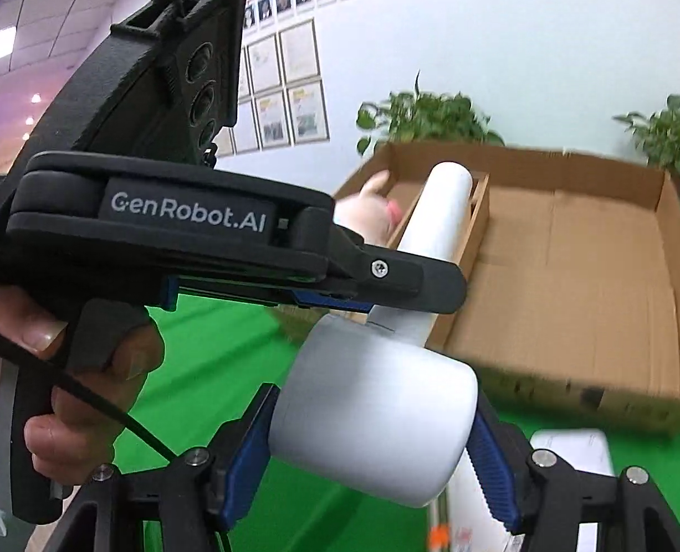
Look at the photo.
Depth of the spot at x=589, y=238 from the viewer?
around 13.6 in
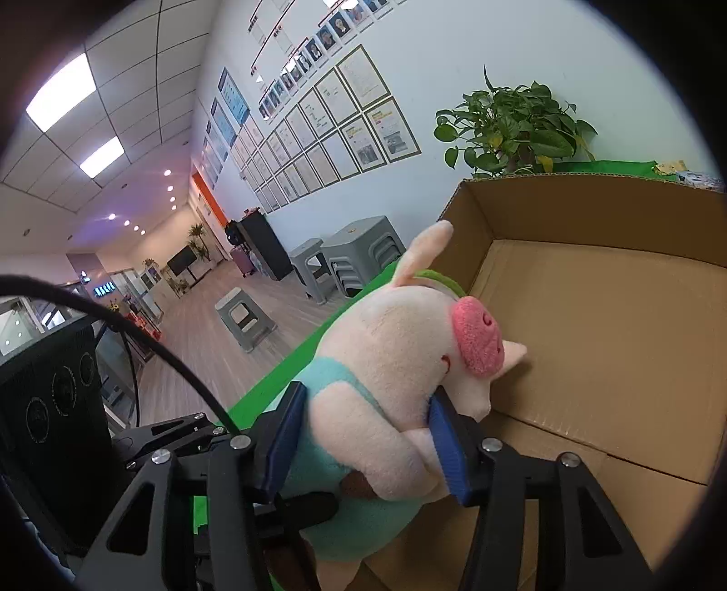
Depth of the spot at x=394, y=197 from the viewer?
around 63.1 in
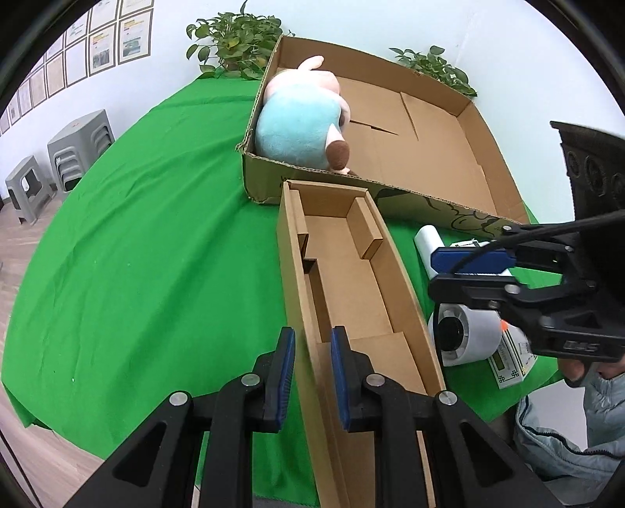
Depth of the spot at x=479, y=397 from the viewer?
around 8.7 in
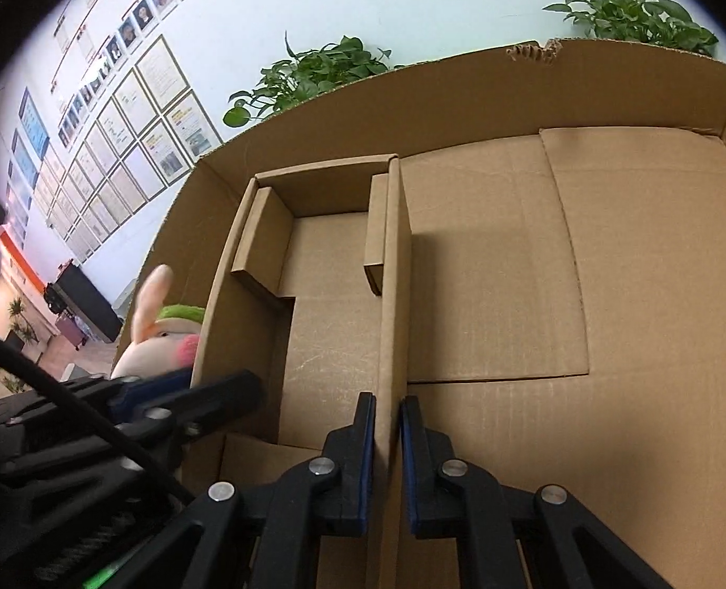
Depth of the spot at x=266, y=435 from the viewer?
around 5.9 in
